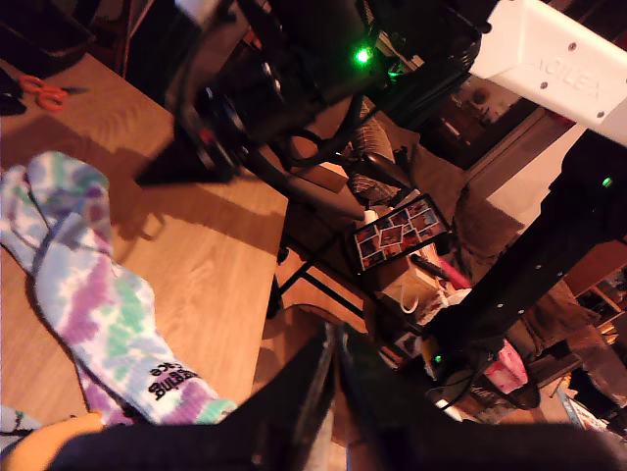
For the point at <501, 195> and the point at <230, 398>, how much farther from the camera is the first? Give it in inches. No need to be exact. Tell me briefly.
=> By about 107 inches.
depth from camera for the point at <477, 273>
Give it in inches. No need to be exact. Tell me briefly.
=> Approximately 109 inches.
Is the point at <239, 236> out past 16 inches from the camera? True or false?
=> true
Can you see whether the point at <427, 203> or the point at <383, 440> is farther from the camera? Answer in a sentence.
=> The point at <427, 203> is more distant.
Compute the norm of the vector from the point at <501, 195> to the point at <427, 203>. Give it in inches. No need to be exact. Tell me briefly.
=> Just about 72 inches.
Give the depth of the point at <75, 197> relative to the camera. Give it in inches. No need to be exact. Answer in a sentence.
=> I'd estimate 17 inches.
